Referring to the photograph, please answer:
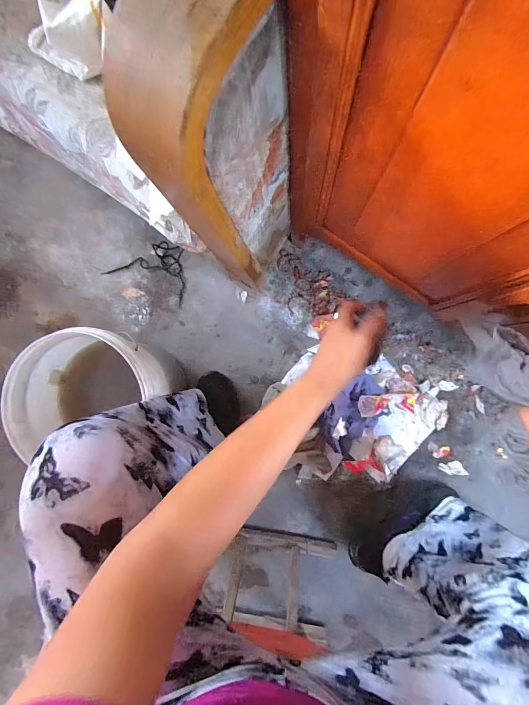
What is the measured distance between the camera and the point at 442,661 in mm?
344

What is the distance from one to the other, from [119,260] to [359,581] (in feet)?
3.006

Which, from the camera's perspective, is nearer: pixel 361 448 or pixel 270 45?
pixel 270 45

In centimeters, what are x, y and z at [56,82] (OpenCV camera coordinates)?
(-29.3, -38.2, 47.9)

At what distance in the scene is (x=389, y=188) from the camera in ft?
1.138

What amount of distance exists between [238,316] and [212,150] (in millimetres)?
497

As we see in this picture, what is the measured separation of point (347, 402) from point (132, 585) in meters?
0.526

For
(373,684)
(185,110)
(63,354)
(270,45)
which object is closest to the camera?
(185,110)

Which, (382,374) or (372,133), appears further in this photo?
(382,374)

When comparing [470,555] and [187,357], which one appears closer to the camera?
[470,555]

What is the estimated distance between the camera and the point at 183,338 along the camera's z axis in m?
0.769

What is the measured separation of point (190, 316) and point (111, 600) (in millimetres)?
600

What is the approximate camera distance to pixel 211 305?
0.772 metres

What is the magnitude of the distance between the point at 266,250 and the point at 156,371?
0.296 m

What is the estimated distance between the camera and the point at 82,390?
71.8 centimetres

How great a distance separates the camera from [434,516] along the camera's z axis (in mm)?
614

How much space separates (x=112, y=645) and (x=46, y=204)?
901 millimetres

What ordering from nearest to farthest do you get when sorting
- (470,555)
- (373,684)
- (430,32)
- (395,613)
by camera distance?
1. (430,32)
2. (373,684)
3. (470,555)
4. (395,613)

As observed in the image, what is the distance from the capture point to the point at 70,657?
0.698ft

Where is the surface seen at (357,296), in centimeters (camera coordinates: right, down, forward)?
(20.6, -12.5, 75.4)

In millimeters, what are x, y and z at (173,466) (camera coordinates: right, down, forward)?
(-116, 146, 432)

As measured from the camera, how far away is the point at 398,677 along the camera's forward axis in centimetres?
35.6

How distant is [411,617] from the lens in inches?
27.87
